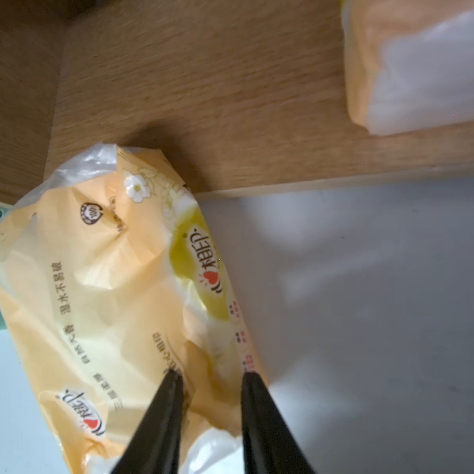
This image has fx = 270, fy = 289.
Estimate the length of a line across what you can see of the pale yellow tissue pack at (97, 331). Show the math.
Real size ≈ 9.2 cm
Edges: (22, 365), (227, 274)
Size in pixels = √((227 - 22)² + (365 - 274)²) = 224 px
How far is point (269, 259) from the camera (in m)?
0.131
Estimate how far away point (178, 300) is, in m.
0.098
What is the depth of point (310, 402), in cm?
11.5
